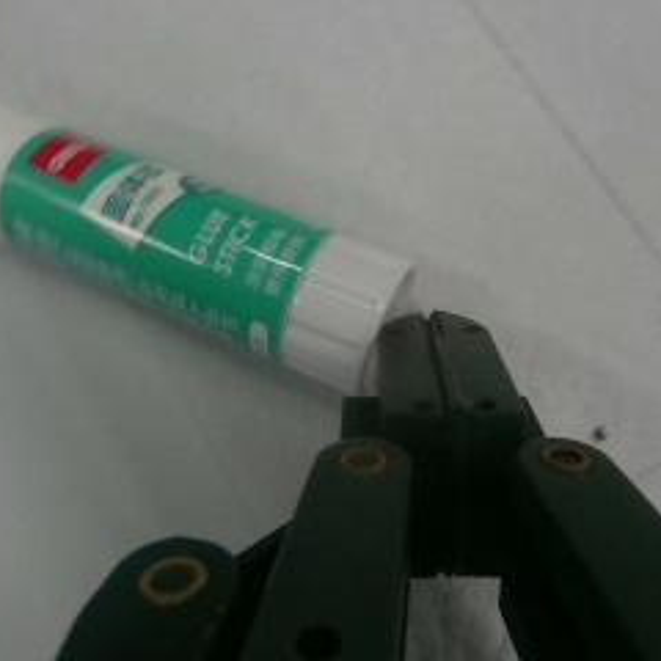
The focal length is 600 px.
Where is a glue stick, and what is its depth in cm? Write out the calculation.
Pixel: (296, 290)
Endpoints: (119, 288), (167, 168)
Size in the image = sqrt((167 - 119)**2 + (288 - 168)**2) = 129 px
Actual size ~ 2.4 cm
Depth = focal length * actual size / size in the image = 600 * 2.4 / 129 = 11.2 cm
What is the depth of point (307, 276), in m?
0.10
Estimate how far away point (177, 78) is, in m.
0.13
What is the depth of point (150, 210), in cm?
10.6
